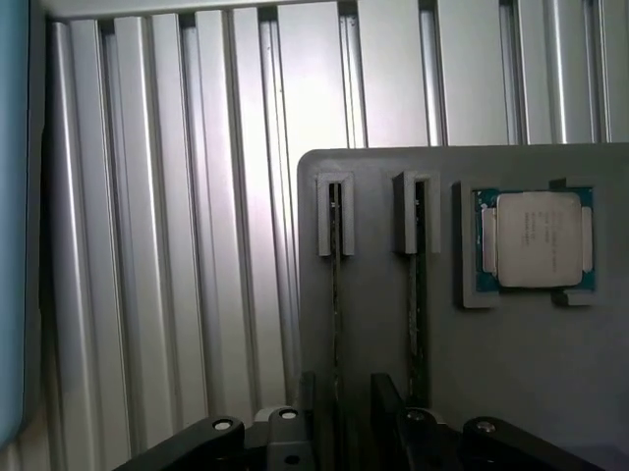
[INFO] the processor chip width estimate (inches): 1.5
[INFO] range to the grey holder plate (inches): 7.2
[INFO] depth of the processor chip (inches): 6.7
